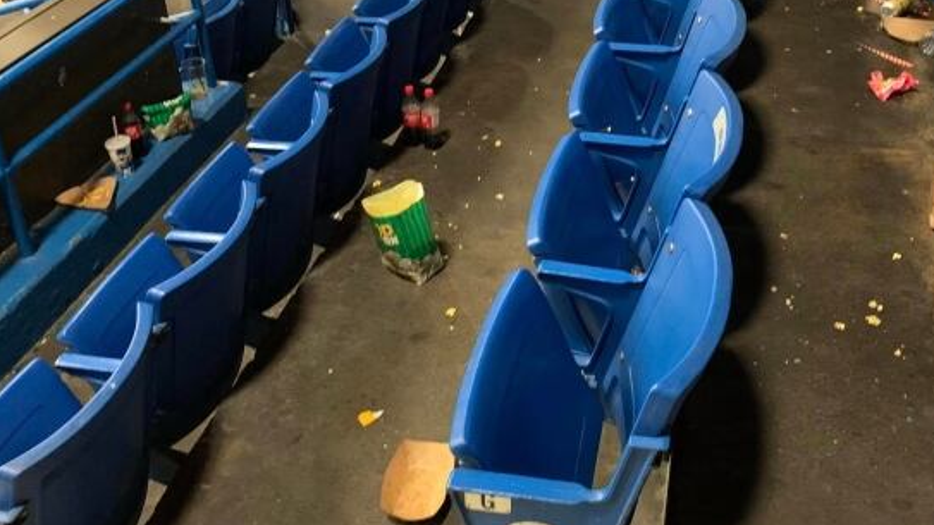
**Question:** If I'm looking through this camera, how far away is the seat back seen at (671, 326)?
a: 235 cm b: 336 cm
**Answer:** a

